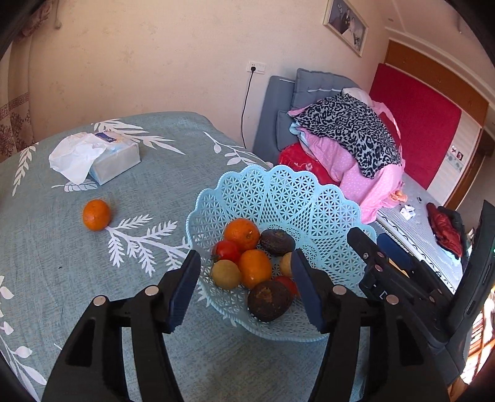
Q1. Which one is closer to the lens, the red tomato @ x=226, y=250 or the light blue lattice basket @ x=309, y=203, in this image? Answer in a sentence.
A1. Depth-wise, of the red tomato @ x=226, y=250 and the light blue lattice basket @ x=309, y=203, the nearer is the red tomato.

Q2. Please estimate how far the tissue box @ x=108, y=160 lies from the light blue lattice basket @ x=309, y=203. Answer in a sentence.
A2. The real-world distance between the tissue box @ x=108, y=160 and the light blue lattice basket @ x=309, y=203 is approximately 12.3 inches.

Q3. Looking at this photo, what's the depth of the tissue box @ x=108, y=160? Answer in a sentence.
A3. From the viewpoint of this photo, the tissue box @ x=108, y=160 is 9.3 inches away.

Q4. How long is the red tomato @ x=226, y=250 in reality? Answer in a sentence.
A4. The overall length of the red tomato @ x=226, y=250 works out to 1.1 inches.

